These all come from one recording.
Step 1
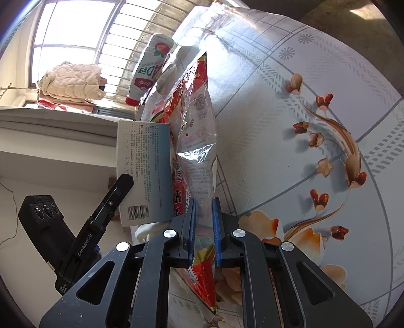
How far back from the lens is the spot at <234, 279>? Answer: 10.8 cm.
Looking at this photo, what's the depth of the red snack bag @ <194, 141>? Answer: 13.1 cm.
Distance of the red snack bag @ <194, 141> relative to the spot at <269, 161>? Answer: 6.4 cm.
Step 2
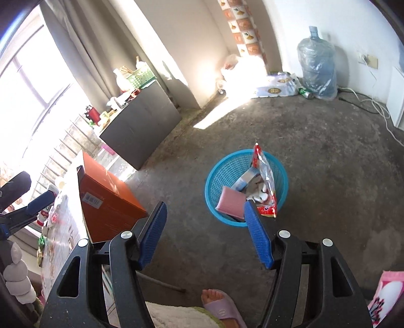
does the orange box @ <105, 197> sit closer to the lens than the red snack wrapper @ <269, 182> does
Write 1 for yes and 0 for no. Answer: 0
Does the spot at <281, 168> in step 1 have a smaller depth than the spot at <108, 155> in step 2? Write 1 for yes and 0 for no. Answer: 1
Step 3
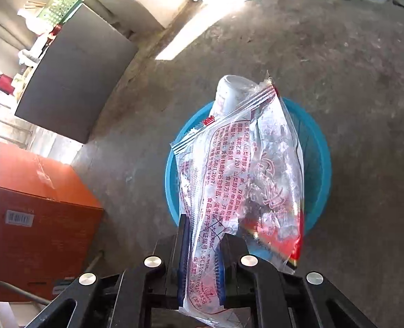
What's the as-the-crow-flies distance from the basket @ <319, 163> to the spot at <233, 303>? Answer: 23.9 cm.
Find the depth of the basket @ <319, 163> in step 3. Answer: 24.9 cm.
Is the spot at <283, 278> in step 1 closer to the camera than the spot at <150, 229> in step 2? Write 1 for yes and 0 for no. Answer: 1
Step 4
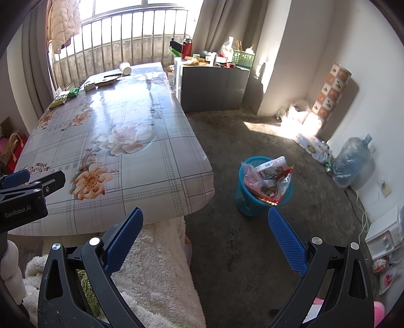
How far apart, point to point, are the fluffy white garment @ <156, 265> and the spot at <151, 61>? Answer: 244.0 cm.
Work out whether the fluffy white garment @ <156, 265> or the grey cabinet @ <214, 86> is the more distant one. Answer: The grey cabinet.
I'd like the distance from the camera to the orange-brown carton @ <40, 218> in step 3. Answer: 51.2 cm.
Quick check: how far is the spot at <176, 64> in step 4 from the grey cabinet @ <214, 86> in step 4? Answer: 37.3 cm.
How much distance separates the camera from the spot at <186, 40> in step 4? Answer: 93.0 cm.
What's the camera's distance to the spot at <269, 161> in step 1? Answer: 10.1 cm.
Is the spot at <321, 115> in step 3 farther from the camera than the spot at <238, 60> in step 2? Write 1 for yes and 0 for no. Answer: 0
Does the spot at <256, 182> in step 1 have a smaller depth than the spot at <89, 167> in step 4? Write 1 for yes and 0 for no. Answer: 1
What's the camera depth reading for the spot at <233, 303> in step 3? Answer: 6.6 cm.
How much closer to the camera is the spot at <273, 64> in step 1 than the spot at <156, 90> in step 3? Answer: 66.3 cm.
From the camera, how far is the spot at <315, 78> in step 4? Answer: 110.0 cm.
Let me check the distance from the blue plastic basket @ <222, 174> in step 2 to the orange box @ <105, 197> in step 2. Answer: 54.0 cm.
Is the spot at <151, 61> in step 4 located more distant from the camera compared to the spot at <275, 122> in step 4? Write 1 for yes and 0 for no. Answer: 1
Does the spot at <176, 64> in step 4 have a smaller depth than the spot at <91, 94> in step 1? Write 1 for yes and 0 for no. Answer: 1
